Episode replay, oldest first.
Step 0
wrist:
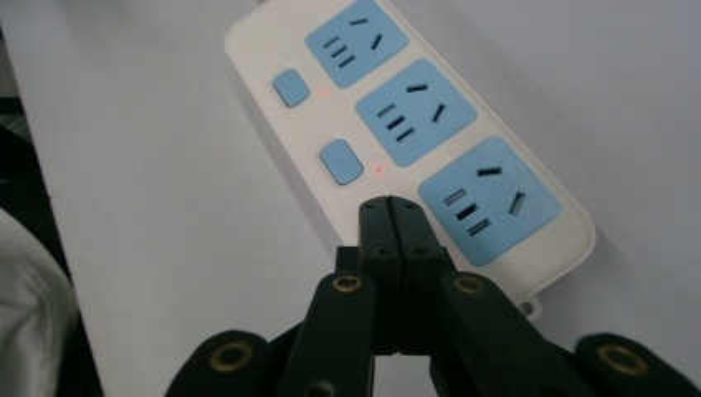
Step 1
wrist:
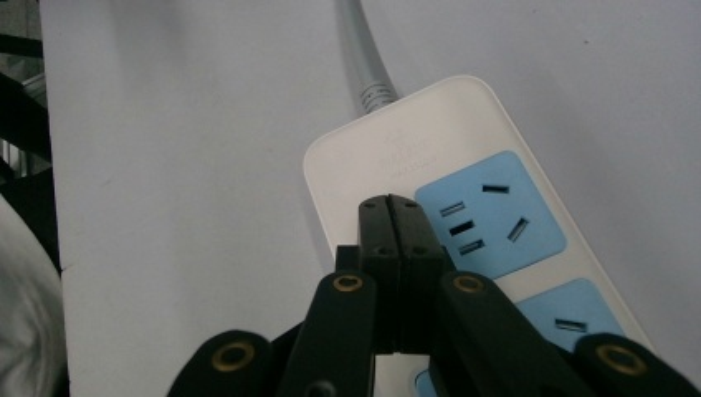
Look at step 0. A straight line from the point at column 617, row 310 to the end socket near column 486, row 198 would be 6.3 centimeters long.
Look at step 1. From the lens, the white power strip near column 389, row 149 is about 12.1 centimeters away.
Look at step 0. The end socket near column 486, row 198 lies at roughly 11.9 centimeters from the camera.
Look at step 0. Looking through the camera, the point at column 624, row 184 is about 13.6 centimeters away.
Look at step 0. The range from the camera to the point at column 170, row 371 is 16.0 centimeters.
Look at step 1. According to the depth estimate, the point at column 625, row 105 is 13.5 centimeters from the camera.
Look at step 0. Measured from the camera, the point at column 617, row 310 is 12.6 centimeters away.
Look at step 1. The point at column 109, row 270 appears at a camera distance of 16.9 centimeters.
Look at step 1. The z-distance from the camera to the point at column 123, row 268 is 16.7 centimeters.
